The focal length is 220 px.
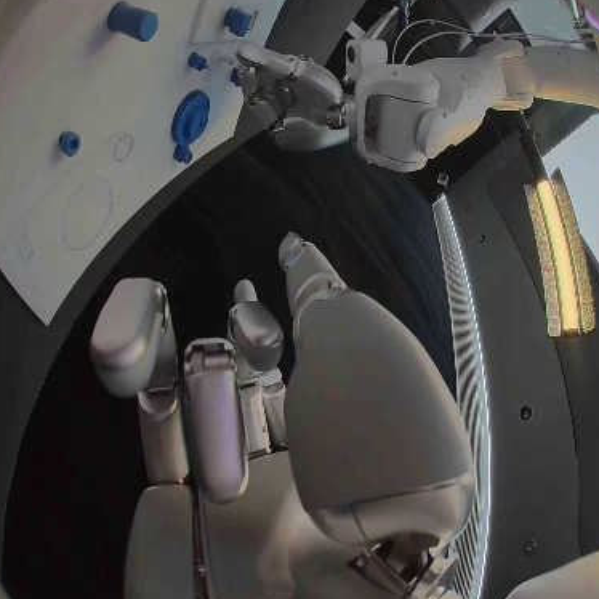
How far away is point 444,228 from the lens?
2.030 m

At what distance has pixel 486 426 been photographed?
2.685 feet

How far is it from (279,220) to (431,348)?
1000 mm

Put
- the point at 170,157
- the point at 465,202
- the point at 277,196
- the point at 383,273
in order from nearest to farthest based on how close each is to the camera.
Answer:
the point at 170,157 → the point at 277,196 → the point at 383,273 → the point at 465,202

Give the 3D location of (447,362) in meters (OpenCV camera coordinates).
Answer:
(0.948, 0.308, 1.155)

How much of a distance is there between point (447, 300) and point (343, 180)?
1154mm

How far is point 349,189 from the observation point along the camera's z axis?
1256 mm

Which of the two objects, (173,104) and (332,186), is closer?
(173,104)

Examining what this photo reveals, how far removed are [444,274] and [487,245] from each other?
457 mm

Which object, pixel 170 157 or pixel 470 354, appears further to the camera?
pixel 470 354

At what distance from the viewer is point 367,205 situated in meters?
1.301

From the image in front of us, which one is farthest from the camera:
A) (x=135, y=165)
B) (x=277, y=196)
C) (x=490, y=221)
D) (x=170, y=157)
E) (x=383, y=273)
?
(x=490, y=221)

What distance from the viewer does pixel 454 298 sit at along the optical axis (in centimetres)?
149.0

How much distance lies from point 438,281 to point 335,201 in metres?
1.092

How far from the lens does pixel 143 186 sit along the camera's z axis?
0.710 feet

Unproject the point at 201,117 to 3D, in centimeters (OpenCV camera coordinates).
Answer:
(-12.3, -18.4, 22.2)

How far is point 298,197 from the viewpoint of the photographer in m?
0.911

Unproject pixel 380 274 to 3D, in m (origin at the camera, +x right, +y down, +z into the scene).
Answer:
(0.409, -0.106, 1.048)

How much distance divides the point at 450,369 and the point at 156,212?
1555mm

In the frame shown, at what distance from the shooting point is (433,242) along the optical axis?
1.894 metres

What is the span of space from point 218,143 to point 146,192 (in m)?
0.168

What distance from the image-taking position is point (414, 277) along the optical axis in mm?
1285
